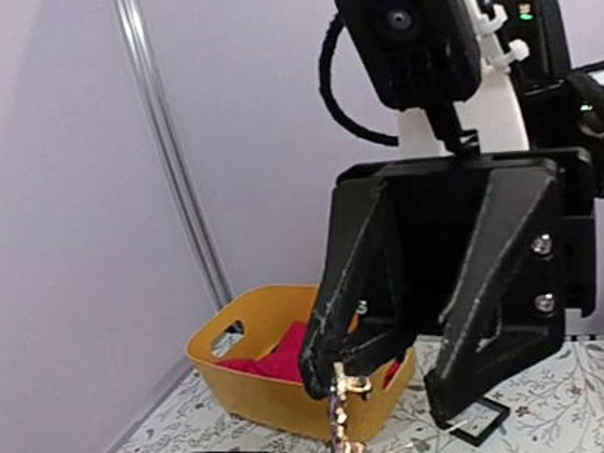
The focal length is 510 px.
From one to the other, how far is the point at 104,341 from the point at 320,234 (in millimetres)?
397

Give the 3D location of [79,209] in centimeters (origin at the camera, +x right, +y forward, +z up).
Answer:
(-34.5, 73.0, 2.6)

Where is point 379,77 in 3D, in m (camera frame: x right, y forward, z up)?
(0.026, 0.162, 0.050)

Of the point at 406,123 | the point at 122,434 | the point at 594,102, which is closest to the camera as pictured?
the point at 406,123

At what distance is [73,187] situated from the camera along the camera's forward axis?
0.723 metres

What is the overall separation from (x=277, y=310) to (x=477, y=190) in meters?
0.687

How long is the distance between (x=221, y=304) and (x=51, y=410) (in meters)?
0.427

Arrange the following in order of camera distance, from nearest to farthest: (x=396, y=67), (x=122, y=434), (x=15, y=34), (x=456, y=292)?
(x=456, y=292)
(x=396, y=67)
(x=15, y=34)
(x=122, y=434)

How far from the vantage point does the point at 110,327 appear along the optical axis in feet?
2.485

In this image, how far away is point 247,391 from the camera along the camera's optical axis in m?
0.634

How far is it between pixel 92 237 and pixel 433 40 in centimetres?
71.1

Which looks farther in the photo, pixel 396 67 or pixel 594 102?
pixel 594 102

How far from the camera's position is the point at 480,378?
128mm

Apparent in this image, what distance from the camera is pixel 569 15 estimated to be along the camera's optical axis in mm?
536

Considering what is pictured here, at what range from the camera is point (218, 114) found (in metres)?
0.840

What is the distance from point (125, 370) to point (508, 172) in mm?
760

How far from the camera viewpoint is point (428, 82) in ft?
0.510

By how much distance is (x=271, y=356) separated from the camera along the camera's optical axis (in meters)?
0.768

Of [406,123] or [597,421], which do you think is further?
[597,421]

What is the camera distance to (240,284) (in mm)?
986

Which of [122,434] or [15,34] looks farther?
[122,434]

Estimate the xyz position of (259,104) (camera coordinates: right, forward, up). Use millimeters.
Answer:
(-69, 796, 196)

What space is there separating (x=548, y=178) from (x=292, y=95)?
657 mm
